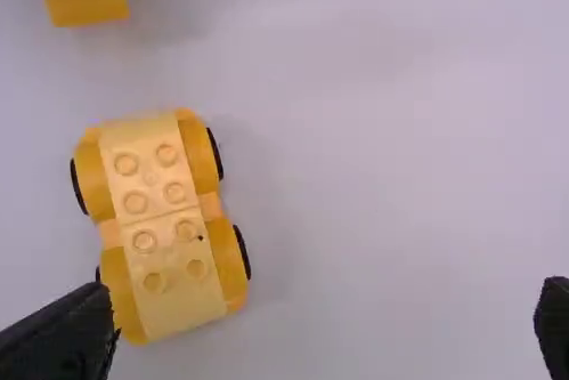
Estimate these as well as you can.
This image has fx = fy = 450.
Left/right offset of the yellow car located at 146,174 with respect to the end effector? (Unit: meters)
0.072 meters to the left.

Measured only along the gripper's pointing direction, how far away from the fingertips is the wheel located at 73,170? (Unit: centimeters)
9.1 centimeters.

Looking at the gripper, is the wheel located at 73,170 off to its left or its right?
Left.

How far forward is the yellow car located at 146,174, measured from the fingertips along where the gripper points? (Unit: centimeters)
8.5 centimeters.

